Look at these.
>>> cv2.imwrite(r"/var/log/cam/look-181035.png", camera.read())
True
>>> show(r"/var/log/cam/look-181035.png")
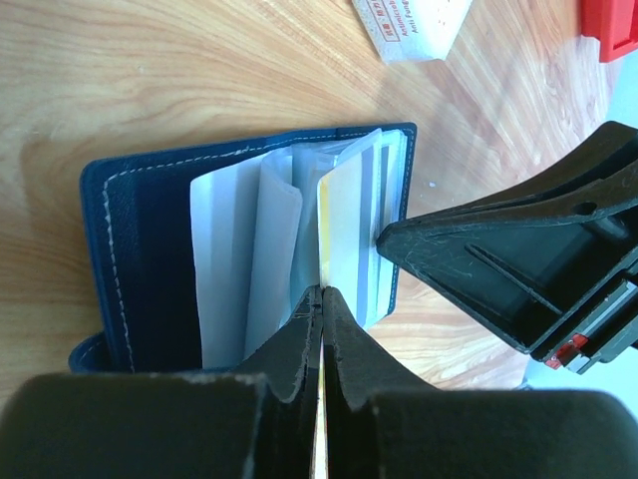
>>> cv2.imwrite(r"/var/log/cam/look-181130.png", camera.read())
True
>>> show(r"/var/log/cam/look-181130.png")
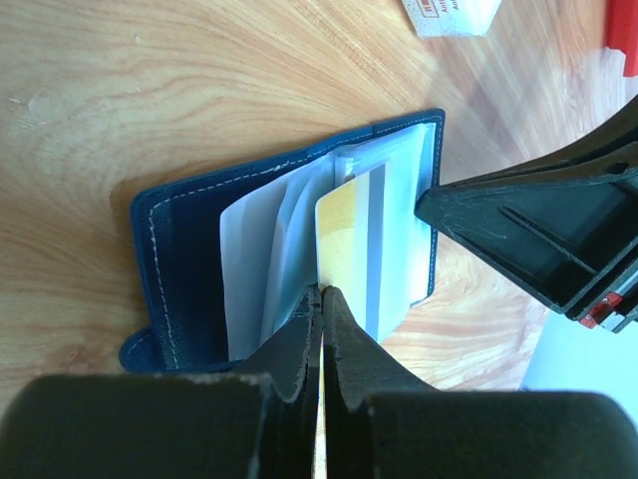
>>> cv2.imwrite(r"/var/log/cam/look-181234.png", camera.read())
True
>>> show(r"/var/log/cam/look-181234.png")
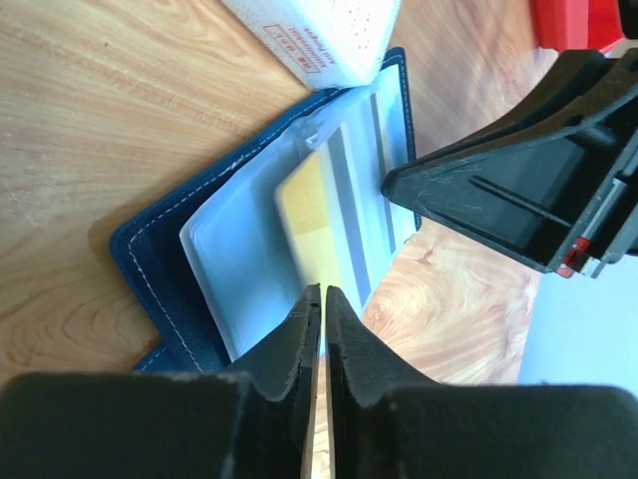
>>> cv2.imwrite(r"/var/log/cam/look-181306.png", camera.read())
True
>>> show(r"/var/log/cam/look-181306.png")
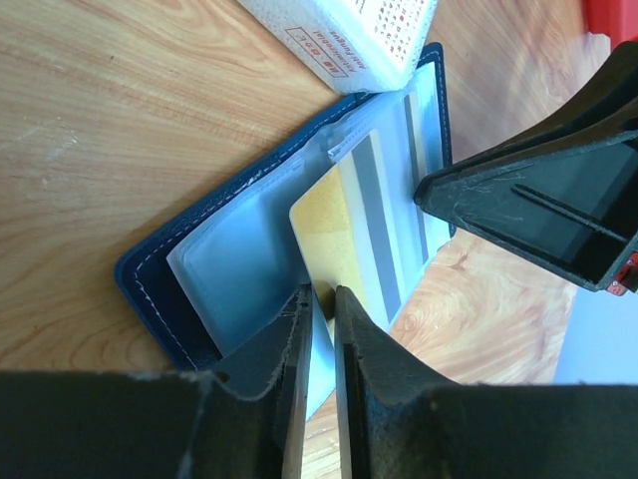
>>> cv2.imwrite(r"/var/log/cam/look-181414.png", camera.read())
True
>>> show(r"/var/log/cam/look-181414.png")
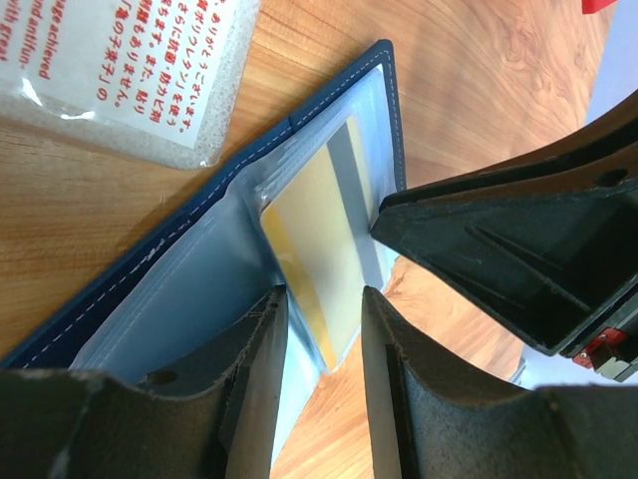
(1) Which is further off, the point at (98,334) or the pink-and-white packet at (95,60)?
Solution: the point at (98,334)
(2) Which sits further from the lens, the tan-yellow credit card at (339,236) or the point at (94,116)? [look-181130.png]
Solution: the tan-yellow credit card at (339,236)
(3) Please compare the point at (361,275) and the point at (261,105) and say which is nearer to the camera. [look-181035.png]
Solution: the point at (261,105)
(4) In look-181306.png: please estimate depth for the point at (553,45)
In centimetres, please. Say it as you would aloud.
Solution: thirty-three centimetres
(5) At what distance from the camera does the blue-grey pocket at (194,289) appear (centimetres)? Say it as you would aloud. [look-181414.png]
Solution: twelve centimetres
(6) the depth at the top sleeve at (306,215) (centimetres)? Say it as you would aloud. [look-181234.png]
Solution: fifteen centimetres
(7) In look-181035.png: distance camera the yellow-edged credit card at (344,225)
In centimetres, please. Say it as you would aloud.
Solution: sixteen centimetres
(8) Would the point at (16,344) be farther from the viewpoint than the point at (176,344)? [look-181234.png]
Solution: no
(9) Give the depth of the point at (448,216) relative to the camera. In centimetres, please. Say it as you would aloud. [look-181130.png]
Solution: twenty centimetres
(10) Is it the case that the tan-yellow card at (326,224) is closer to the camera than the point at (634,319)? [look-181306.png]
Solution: yes
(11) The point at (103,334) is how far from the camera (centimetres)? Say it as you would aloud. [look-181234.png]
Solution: twelve centimetres
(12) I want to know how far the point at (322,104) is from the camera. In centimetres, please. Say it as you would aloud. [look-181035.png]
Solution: sixteen centimetres
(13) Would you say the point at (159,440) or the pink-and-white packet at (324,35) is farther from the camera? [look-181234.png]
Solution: the pink-and-white packet at (324,35)
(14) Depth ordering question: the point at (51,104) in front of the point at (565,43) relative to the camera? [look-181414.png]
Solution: yes
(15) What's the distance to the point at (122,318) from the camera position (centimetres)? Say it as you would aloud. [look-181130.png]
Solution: twelve centimetres
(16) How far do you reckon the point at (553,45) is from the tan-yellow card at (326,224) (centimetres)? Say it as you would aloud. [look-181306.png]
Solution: thirty centimetres
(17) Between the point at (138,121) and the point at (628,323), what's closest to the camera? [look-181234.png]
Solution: the point at (138,121)
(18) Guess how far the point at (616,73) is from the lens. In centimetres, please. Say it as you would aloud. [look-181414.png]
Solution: sixty-one centimetres
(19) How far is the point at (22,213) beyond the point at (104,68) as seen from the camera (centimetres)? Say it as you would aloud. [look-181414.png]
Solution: two centimetres
